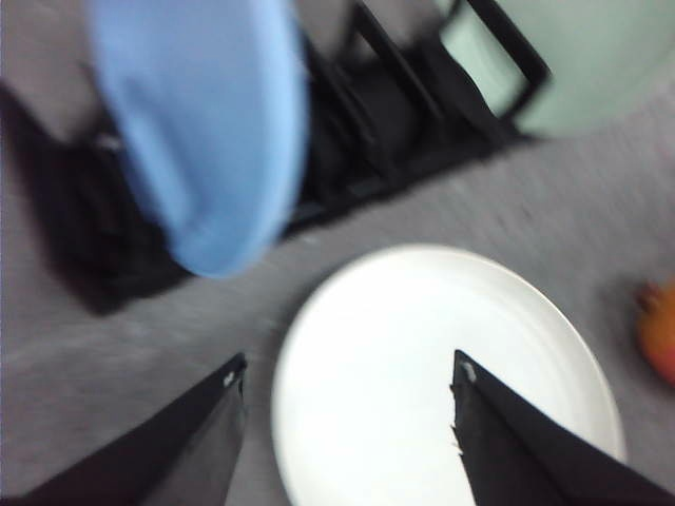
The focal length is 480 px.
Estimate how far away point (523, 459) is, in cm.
8.1
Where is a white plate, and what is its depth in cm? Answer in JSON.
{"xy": [364, 406], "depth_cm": 29.2}
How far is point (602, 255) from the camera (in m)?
0.370
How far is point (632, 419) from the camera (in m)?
0.324
